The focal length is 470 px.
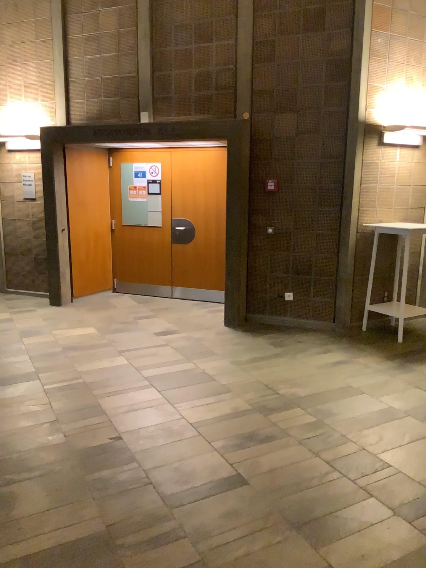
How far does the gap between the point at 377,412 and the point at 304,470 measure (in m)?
0.96

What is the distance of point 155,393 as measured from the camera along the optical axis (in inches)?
139

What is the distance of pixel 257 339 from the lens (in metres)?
4.87

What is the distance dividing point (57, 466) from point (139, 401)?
0.88 meters

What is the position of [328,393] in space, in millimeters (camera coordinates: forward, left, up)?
(3600, -889, -879)

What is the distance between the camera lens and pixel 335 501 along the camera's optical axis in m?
2.34

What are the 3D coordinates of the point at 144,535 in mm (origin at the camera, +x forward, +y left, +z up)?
(2094, 302, -1143)

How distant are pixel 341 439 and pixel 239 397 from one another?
2.77 ft

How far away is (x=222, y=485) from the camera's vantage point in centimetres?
244

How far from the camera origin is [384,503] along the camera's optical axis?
232 centimetres

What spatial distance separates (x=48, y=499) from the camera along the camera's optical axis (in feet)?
7.60

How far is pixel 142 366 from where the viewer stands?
408 centimetres

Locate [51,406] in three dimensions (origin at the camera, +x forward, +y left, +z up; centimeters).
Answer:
(331, 113, -90)

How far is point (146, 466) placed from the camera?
260 cm

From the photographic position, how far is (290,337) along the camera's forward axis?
495 cm

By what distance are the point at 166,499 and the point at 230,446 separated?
2.00 ft
